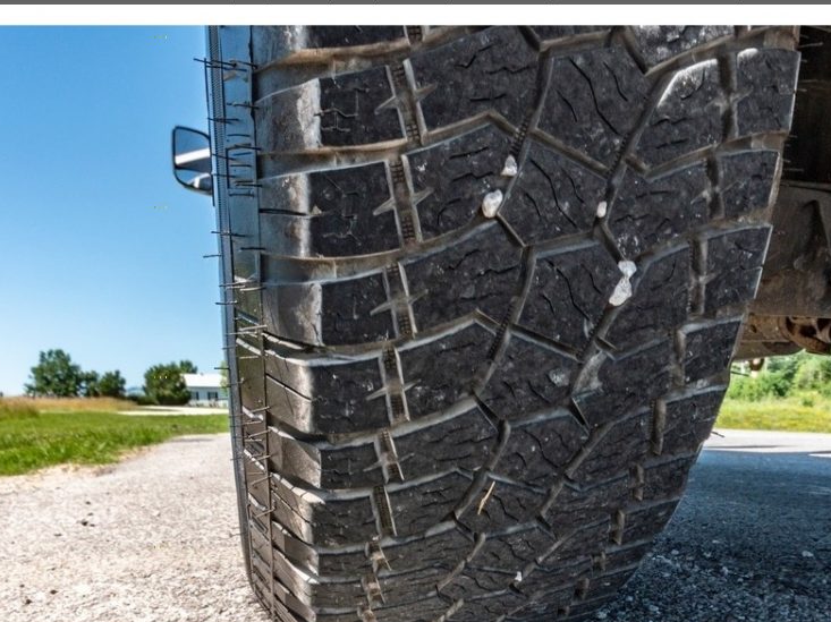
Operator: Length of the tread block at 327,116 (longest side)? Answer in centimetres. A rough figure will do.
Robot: ~7 centimetres
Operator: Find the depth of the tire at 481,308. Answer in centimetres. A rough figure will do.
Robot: ~38 centimetres
